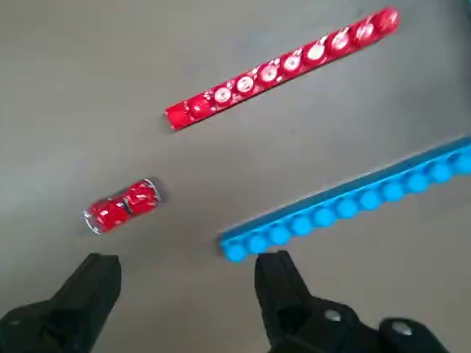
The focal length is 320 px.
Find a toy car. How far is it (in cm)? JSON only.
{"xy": [122, 204], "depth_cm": 44.4}
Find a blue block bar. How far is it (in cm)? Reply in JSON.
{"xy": [346, 204], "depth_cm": 41.6}
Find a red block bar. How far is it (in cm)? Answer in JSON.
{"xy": [280, 69], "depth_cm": 40.0}
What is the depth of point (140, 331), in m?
0.511
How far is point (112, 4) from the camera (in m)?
0.439
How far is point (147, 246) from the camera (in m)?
0.489
